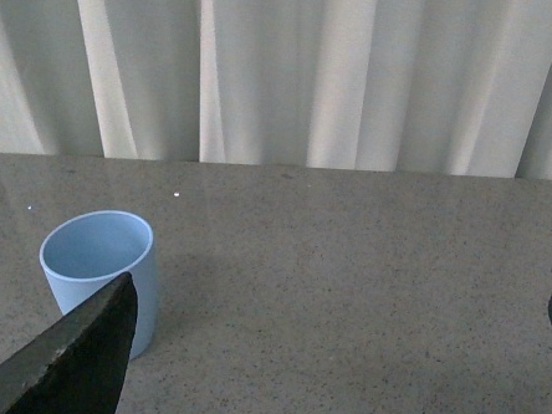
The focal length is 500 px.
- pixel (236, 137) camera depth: 65.5 centimeters.
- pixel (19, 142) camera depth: 68.7 centimeters.
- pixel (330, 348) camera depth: 42.2 centimeters.
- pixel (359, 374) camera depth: 40.0 centimeters.
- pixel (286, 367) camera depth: 40.6 centimeters.
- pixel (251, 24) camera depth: 56.3 centimeters.
